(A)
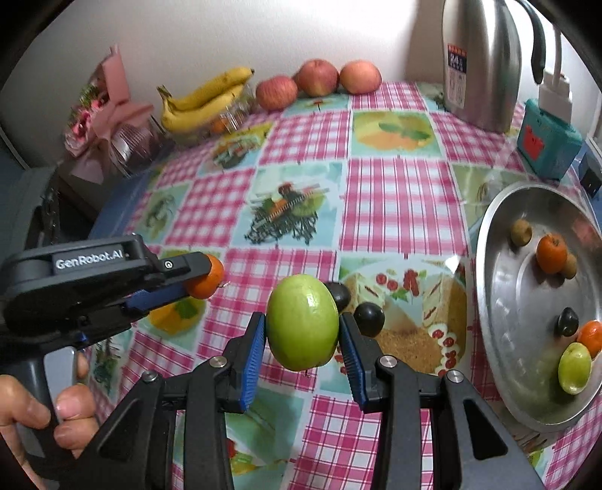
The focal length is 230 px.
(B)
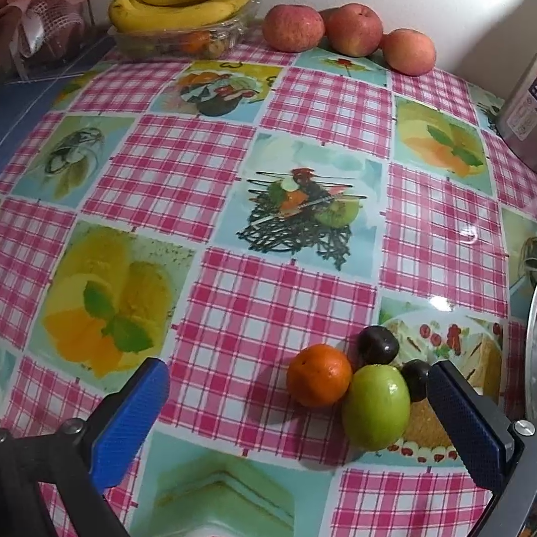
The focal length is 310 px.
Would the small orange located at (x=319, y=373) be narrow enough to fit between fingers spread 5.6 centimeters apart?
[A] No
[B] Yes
B
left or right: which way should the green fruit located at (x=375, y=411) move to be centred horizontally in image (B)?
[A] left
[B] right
A
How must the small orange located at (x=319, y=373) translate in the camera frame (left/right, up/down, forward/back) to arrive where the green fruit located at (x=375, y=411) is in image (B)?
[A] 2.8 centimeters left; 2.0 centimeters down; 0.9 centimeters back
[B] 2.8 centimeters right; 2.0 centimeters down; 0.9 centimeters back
B
